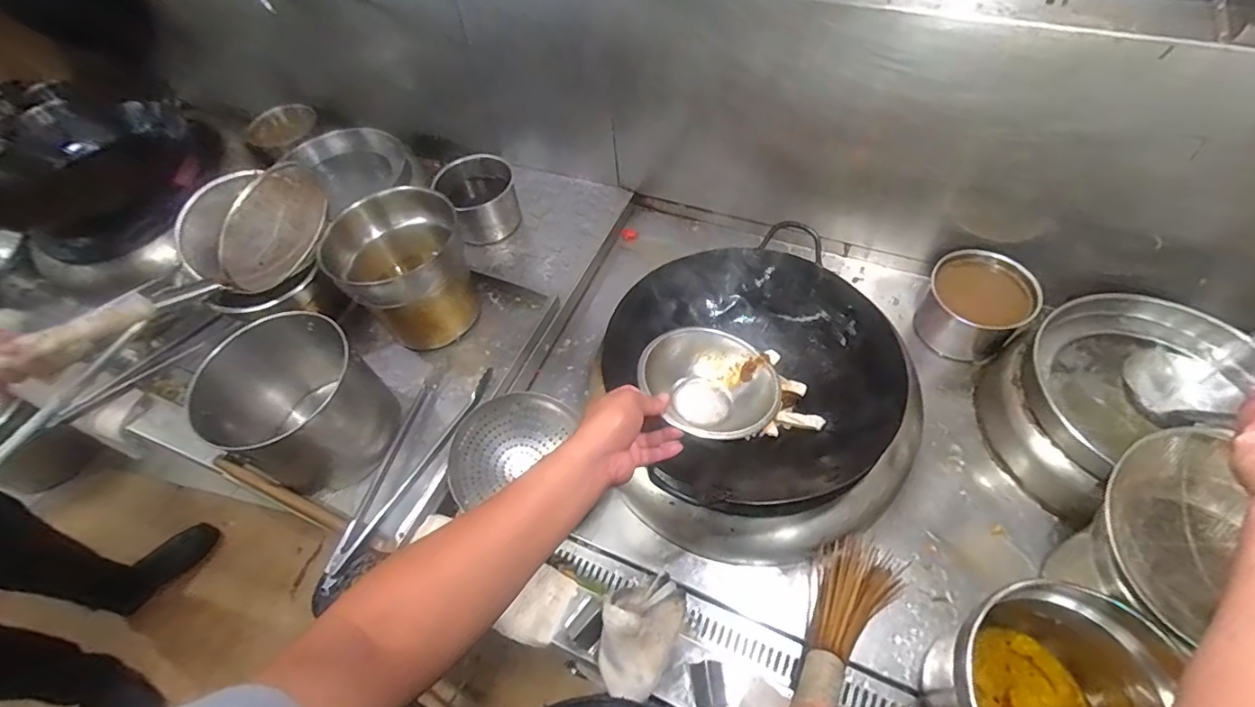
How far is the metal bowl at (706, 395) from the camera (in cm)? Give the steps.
Opposite edges: (637, 383), (780, 383)
Physical size ≈ 18.2 cm
Size in the image = 780 − 637 = 143 px
Focal length ≈ 550 px
Distance = focal length × physical size ÷ size in the image = 550 × 18.2 ÷ 143 = 70.0 cm
